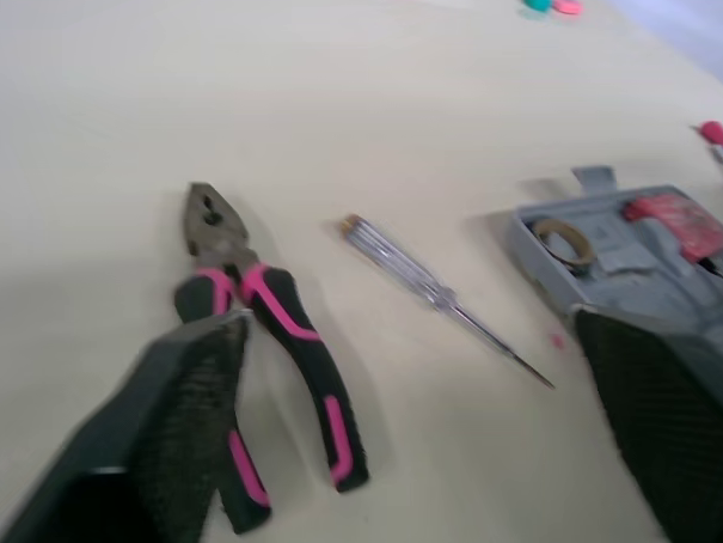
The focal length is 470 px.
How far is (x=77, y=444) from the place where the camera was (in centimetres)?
5.9

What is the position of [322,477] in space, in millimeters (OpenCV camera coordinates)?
(-14, 74, 167)

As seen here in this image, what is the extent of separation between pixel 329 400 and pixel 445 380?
0.065 metres

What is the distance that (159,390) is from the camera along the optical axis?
0.214 ft

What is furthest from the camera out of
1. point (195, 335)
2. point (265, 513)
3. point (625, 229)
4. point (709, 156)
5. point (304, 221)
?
point (709, 156)

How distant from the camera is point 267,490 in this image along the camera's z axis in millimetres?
159

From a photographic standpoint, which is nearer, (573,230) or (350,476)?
(350,476)

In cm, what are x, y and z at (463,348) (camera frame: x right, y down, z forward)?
(4.9, 3.7, 22.5)

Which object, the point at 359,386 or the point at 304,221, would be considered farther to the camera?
the point at 304,221

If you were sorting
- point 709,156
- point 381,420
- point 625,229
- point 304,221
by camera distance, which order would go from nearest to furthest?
point 381,420, point 304,221, point 625,229, point 709,156

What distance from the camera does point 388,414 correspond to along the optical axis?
0.629ft

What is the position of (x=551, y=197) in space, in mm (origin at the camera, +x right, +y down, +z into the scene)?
(141, -54, 344)

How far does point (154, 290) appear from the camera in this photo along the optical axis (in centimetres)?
20.0

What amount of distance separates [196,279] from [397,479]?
0.110 metres

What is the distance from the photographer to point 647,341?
0.074 meters

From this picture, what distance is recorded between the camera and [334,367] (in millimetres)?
179

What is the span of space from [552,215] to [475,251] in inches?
2.59

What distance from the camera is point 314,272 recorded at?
0.759 ft

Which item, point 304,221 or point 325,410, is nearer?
point 325,410

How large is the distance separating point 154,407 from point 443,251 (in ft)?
0.725

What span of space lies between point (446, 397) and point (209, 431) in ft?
0.471

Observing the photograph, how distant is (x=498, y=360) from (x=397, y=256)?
7.4cm

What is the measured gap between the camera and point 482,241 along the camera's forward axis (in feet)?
0.936
